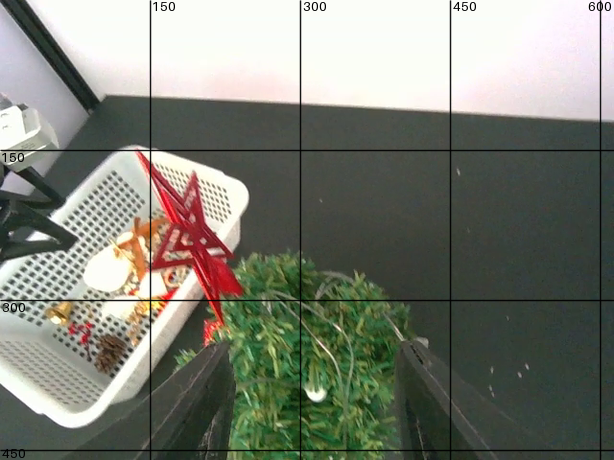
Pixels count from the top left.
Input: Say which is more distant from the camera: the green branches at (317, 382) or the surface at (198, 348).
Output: the surface at (198, 348)
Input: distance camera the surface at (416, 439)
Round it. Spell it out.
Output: eight centimetres
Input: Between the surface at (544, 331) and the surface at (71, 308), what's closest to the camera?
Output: the surface at (544, 331)
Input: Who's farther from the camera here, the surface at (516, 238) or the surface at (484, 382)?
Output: the surface at (516, 238)
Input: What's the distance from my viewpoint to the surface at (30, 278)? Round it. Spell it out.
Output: fifty-three centimetres
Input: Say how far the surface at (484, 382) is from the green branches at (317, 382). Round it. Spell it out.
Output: twenty-nine centimetres
